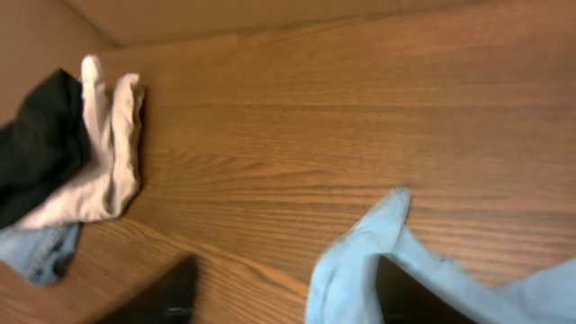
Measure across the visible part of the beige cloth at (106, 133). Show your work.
Real size ≈ 27.9 cm
Edge pixels: (71, 221), (131, 74)
Apparent size = √((131 - 71)² + (221 - 74)²) = 159 px
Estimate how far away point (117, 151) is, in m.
0.45
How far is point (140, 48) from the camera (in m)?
0.69
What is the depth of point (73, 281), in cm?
41.8
